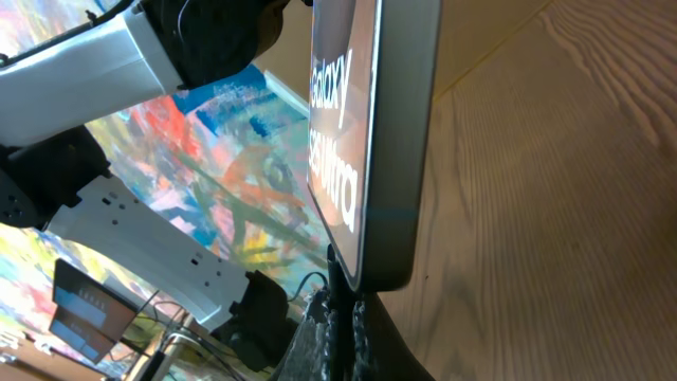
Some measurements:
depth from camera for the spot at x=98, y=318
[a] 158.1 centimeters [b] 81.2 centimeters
a
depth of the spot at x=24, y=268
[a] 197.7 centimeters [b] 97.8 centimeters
a
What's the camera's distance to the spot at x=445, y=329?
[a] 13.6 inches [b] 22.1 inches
a
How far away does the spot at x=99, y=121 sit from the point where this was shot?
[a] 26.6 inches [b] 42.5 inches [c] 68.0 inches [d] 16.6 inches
b
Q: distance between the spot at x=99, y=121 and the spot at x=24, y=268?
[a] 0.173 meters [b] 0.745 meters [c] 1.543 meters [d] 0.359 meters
c
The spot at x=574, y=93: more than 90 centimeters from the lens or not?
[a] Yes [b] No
b
